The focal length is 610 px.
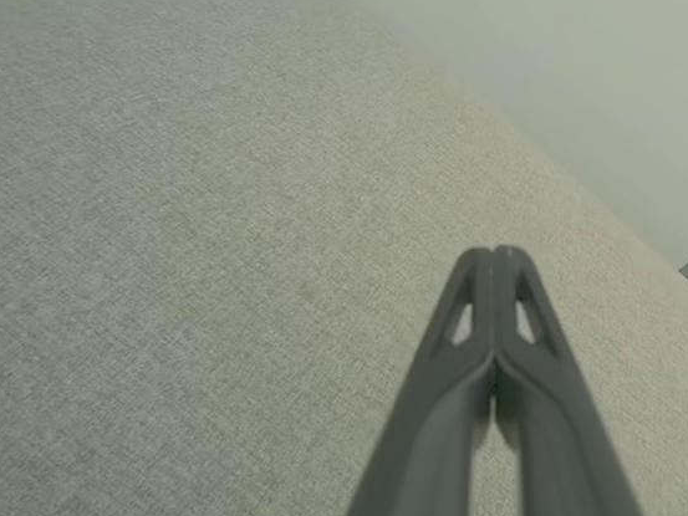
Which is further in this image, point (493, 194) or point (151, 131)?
point (493, 194)

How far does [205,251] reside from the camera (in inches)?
10.19

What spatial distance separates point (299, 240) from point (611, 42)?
61.8 cm

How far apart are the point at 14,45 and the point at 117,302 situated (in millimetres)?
140

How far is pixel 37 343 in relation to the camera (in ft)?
0.698

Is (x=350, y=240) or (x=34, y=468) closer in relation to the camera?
(x=34, y=468)

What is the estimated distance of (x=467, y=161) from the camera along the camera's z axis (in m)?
0.405

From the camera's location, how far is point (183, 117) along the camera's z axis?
1.001 ft

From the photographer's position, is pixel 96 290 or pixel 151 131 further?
pixel 151 131

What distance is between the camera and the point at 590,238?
42.9cm

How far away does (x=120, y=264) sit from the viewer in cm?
24.0

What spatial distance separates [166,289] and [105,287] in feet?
0.065

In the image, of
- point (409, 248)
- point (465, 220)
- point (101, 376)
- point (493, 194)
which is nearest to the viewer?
point (101, 376)

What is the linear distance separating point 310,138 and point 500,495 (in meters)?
0.205

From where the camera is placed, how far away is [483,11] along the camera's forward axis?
0.769 meters

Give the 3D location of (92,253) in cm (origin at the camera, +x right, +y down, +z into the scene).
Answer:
(-8.8, -0.2, 23.9)

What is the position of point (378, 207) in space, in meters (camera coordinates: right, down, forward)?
(0.019, -0.027, 0.325)

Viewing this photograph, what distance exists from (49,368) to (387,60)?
336 mm

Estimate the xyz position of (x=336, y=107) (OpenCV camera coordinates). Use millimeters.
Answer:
(-4, -91, 372)

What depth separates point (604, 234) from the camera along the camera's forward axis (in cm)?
44.7

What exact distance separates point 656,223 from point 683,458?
22.07 inches

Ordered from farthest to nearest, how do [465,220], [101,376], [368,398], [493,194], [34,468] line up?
[493,194] > [465,220] > [368,398] > [101,376] > [34,468]

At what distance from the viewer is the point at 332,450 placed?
23.0cm
